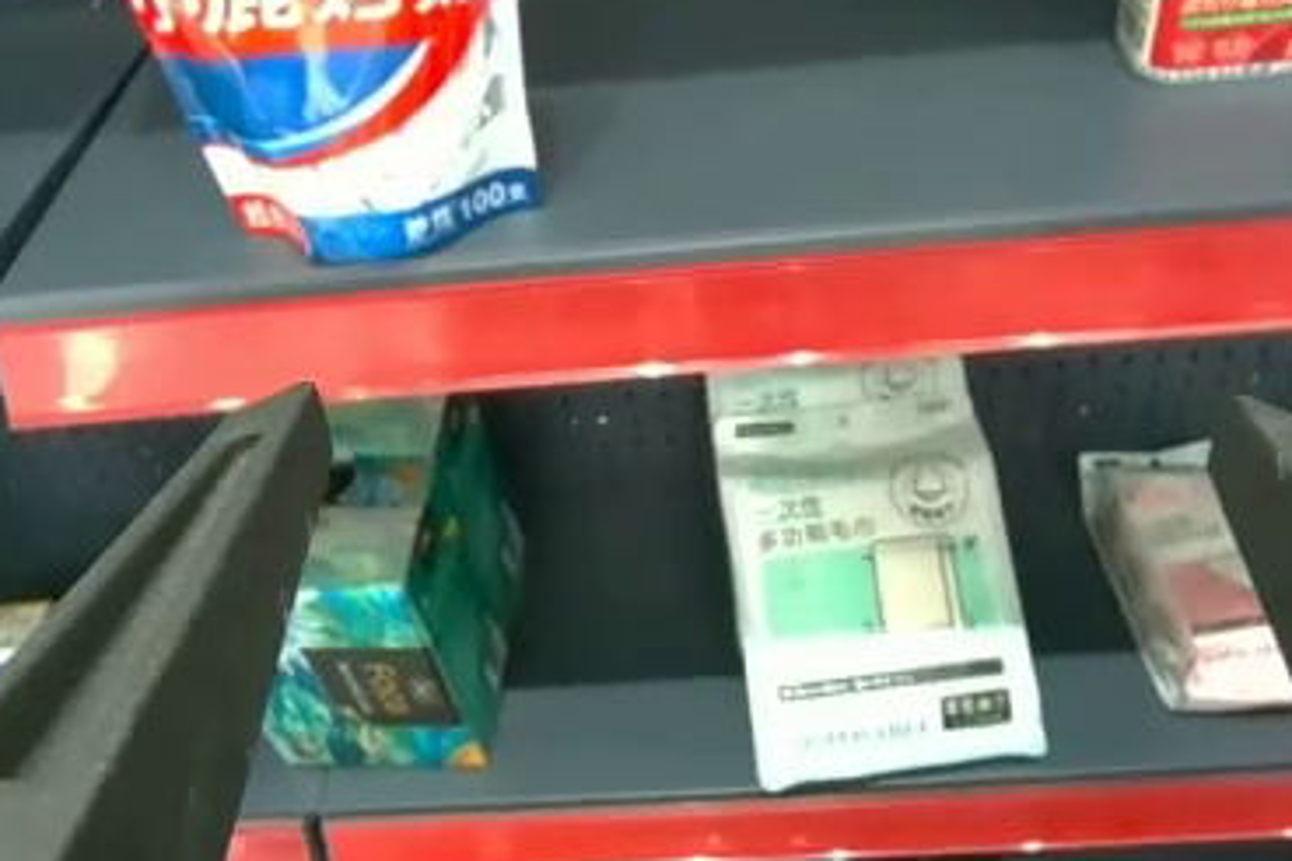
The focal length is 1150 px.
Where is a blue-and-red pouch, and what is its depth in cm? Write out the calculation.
Position in the image: (320, 29)
Edges: (159, 55), (518, 19)
Span in the image = √((518 − 159)² + (55 − 19)²) = 361 px
Physical span ≈ 12.5 cm
Depth = focal length × physical span / span in the image = 1150 × 12.5 / 361 = 39.8 cm
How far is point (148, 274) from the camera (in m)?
0.425
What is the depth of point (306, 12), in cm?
36.7
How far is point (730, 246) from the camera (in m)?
0.395
